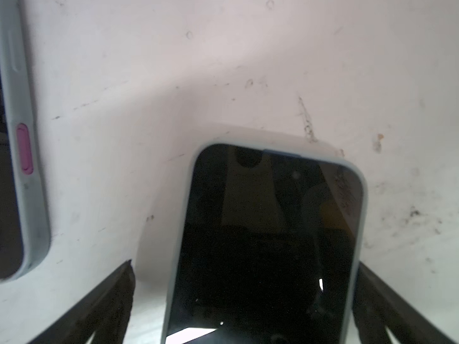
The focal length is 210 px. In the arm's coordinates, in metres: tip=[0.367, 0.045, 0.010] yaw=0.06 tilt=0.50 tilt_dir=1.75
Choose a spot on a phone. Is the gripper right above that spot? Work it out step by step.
Phone: pixel (262, 285)
Spot straight below the gripper: (242, 273)
Error right in the picture ≈ 0.009 m
Error up in the picture ≈ -0.004 m
Picture right, in the arm's axes = (cos(yaw), sin(yaw)) = (cos(0.06), sin(0.06)) = (0.998, 0.060)
Picture up, in the arm's axes = (-sin(yaw), cos(yaw)) = (-0.060, 0.998)
Move = error right × picture right + error up × picture up = 0.009 × (0.998, 0.060) + (-0.004) × (-0.060, 0.998) = (0.009, -0.003) m
New position = tip + move = (0.367, 0.045) + (0.009, -0.003) = (0.376, 0.042) m
Length of the move = √(0.009² + (-0.003)²) = 0.009 m
Lined up (within 0.02 m)? 0.009 < 0.02, so yes
